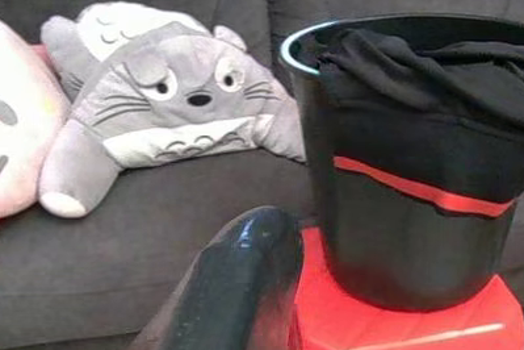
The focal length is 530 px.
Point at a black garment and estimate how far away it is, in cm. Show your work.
Pixel: (472, 119)
Endpoints: (440, 187), (454, 44)
Apparent span = sqrt((454 - 440)^2 + (187 - 44)^2) = 144 px
Physical span: about 12.5 cm
Depth = focal length * physical span / apparent span = 530 * 12.5 / 144 = 46.0 cm
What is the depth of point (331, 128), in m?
0.504
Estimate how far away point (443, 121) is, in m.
0.439
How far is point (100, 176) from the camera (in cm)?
84.6
